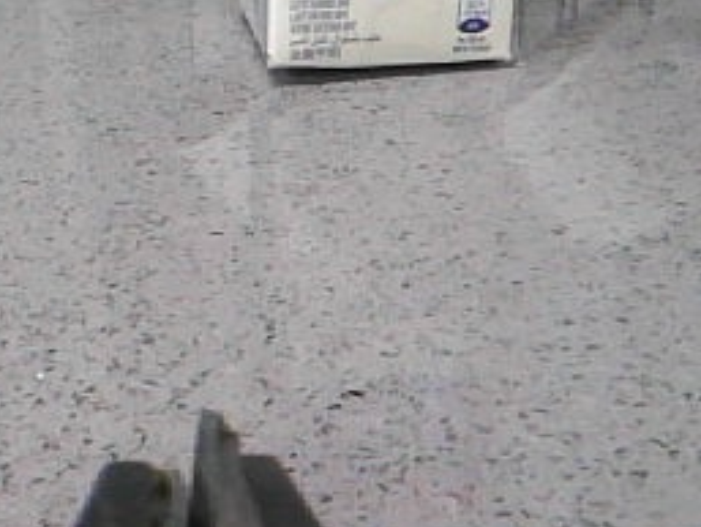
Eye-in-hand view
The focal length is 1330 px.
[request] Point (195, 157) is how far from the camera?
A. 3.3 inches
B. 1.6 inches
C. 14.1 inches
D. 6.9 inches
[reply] C. 14.1 inches
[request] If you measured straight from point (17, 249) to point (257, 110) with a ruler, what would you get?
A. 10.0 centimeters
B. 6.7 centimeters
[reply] A. 10.0 centimeters
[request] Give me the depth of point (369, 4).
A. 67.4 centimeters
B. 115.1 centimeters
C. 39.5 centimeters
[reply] C. 39.5 centimeters
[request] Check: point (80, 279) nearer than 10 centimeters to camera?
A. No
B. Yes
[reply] A. No
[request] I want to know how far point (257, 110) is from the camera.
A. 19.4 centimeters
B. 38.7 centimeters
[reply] B. 38.7 centimeters
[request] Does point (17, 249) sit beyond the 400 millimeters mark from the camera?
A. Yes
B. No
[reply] B. No
